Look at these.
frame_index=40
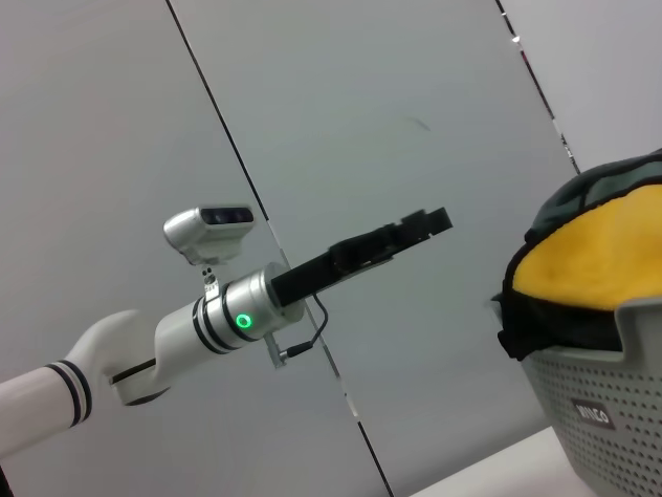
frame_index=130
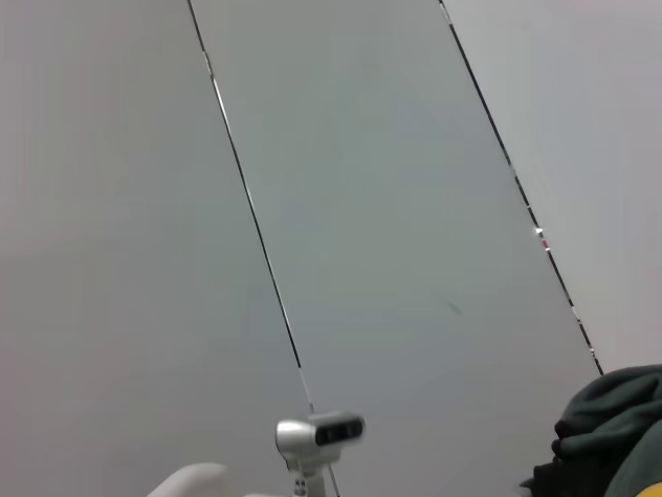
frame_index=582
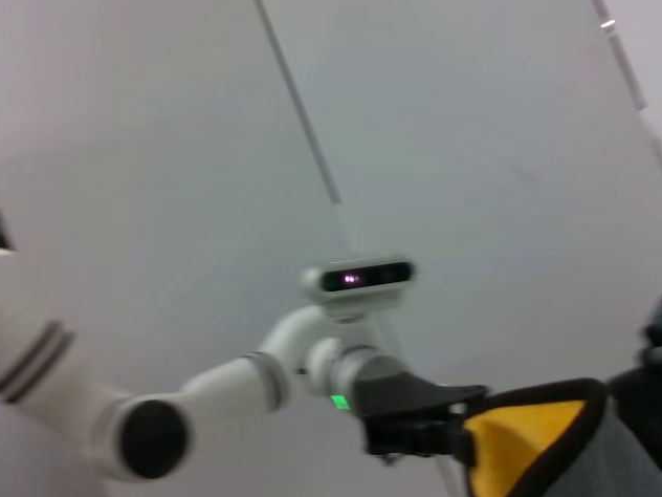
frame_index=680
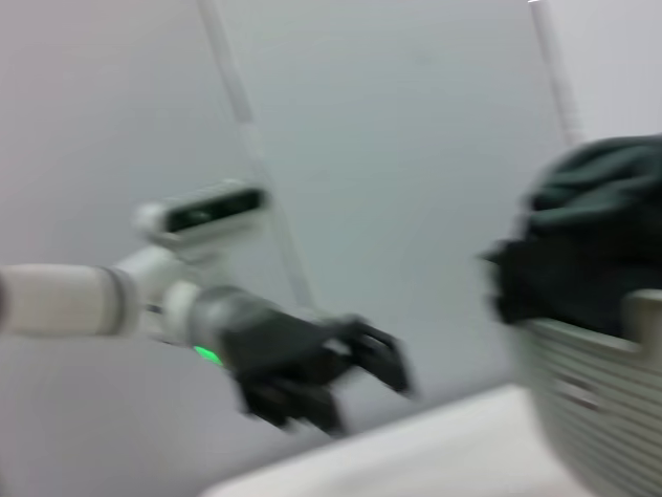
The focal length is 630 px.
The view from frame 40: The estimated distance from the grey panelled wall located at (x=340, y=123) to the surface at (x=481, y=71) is 8.0 inches.
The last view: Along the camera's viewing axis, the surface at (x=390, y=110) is 30.8 inches out.
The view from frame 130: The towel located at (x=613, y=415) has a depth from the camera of 23.9 inches.
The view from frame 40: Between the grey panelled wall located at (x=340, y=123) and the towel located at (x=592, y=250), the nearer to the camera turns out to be the towel.
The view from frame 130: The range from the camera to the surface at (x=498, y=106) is 39.4 inches.
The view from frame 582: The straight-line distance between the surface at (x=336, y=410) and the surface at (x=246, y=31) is 18.7 inches.
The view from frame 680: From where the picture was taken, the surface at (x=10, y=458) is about 27.9 inches away.
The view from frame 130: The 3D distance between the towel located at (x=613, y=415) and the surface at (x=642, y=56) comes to 17.0 inches.
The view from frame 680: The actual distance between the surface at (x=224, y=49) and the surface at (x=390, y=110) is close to 8.2 inches.
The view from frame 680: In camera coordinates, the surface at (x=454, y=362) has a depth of 31.9 inches.
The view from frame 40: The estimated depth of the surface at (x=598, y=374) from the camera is 17.8 inches.
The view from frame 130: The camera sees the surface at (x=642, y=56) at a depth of 30.0 inches.
